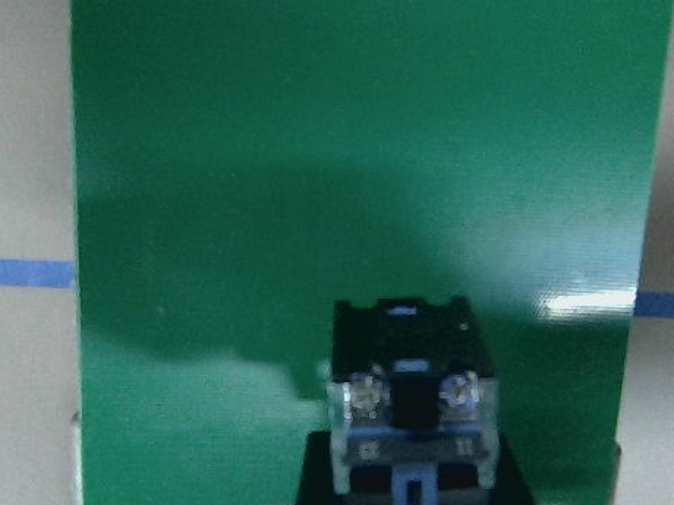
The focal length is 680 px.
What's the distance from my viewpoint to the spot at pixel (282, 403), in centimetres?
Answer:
about 18.8 centimetres
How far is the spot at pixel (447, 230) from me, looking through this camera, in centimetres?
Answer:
about 17.8 centimetres
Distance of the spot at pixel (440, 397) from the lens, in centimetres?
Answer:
about 13.1 centimetres
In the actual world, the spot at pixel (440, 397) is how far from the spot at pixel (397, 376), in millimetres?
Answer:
about 9 millimetres
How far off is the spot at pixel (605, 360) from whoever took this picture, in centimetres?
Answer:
about 18.7 centimetres
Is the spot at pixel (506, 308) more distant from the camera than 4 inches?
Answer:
yes
